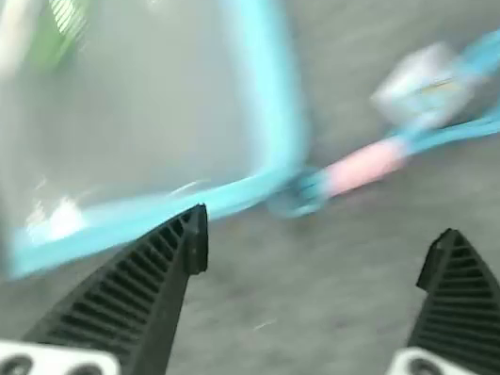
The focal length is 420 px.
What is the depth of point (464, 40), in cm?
20.7
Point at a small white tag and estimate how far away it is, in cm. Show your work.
Position in the image: (424, 92)
Endpoints: (393, 123), (456, 60)
Apparent size = √((456 − 393)² + (123 − 60)²) = 89 px
Physical size ≈ 4.3 cm
Distance from the camera = focal length × physical size ÷ apparent size = 420 × 4.3 ÷ 89 = 20.3 cm
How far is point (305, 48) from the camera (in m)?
0.202
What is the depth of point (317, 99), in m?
0.203
